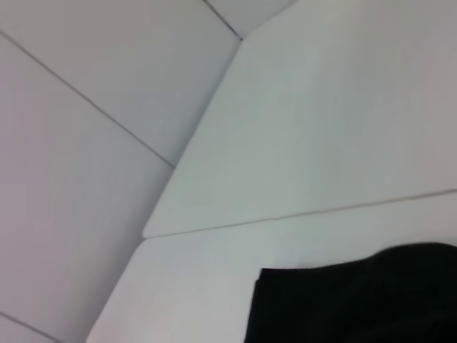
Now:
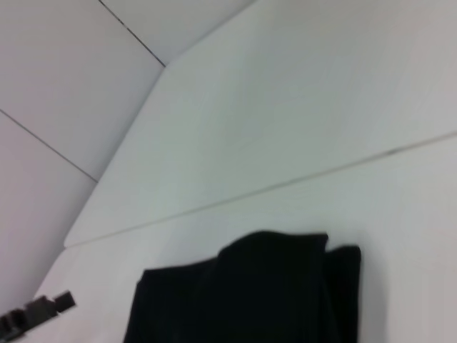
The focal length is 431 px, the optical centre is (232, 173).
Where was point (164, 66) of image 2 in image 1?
[241, 40]
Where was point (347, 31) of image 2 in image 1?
out of view
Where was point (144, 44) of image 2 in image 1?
[220, 15]
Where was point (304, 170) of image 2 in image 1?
out of view
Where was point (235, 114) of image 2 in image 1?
[347, 94]
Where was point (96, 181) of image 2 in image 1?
[172, 166]
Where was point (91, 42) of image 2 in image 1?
[165, 13]
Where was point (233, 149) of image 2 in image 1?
[352, 138]
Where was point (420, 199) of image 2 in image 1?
out of view
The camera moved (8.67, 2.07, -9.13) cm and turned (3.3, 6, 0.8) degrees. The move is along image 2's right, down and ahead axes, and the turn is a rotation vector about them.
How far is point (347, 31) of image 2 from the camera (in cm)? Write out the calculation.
In image 1: out of view, so can't triangulate
Depth ≈ 60.6 cm
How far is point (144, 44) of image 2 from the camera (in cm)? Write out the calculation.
In image 1: (220, 15)
Lens distortion: small
Corrected for the turn = (220, 15) rotated by (-3.3, -6, -0.8) degrees = (173, 42)
Shift in x = 173 - 144 = 29 px
Pixels from centre = 173 - 232 = -59 px
Depth = (focal length · move right - pixels from centre · move ahead) / shift = (431 · 8.67 - (-59) · (-9.13)) / 29 = (3736.77 - 538.67) / 29 = 3198.1 / 29 = 110.3 cm
